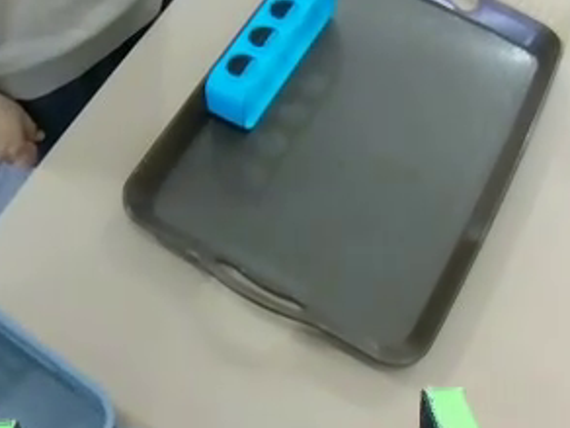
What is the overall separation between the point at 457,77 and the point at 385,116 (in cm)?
9.1

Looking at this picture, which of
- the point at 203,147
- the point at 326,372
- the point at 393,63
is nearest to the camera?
the point at 326,372

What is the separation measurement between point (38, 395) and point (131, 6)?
0.44m

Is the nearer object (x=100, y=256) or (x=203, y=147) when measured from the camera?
(x=100, y=256)

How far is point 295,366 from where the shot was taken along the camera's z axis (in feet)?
1.85

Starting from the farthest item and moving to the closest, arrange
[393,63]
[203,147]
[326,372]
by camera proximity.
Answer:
[393,63], [203,147], [326,372]

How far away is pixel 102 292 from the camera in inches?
23.06

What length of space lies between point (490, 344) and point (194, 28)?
41.8 centimetres

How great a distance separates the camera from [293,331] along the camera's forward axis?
577 mm

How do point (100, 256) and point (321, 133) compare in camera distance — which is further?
point (321, 133)

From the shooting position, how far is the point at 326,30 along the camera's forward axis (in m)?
0.70

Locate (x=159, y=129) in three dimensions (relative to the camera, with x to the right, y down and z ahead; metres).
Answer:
(-0.116, -0.079, 0.653)

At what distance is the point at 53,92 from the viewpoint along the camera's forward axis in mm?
785

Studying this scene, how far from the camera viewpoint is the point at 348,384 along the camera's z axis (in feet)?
1.84

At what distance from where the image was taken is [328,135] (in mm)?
650

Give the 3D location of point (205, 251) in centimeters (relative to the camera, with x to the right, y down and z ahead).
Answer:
(-6.6, 3.1, 59.4)

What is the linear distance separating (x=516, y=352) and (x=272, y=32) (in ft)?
1.15

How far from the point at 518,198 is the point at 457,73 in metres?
0.14

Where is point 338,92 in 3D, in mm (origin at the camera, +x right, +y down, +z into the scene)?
(53, -114, 670)

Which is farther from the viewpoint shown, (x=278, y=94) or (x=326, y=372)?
(x=278, y=94)

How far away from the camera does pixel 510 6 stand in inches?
28.74

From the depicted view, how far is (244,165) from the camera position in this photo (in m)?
0.64

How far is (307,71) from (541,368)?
0.35 meters
